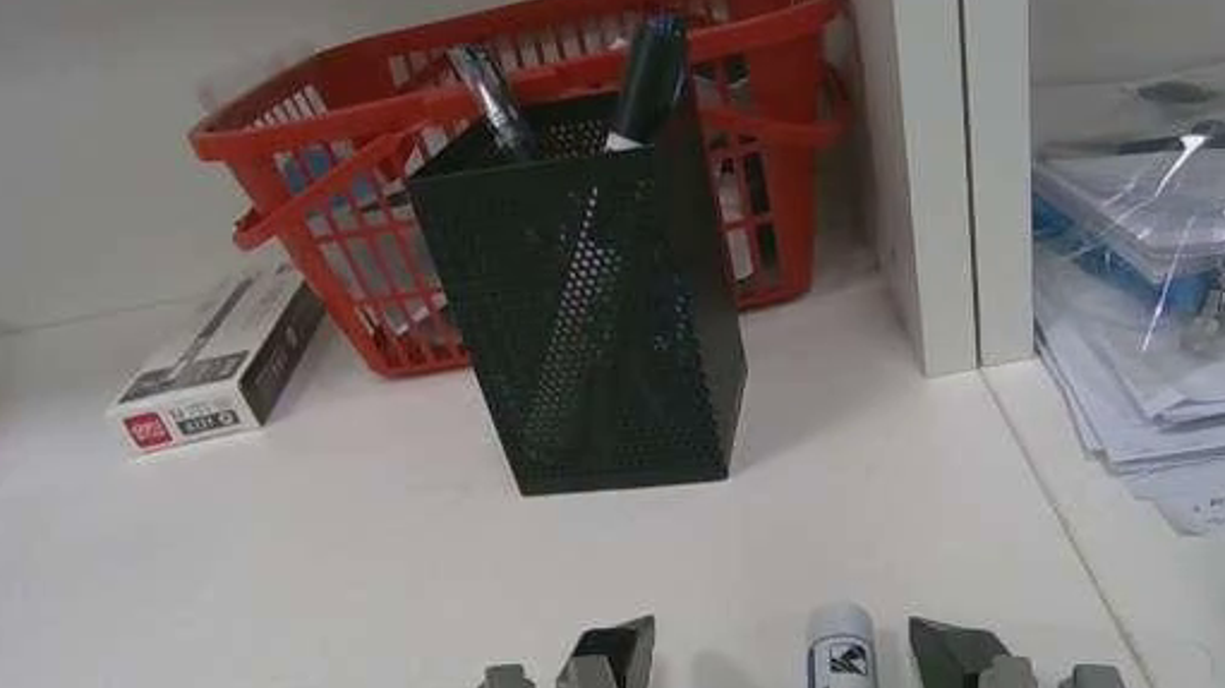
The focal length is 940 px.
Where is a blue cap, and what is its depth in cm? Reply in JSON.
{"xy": [840, 622], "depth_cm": 22.5}
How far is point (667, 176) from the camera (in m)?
0.261
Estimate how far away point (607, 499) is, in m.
0.307
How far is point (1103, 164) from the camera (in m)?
0.332
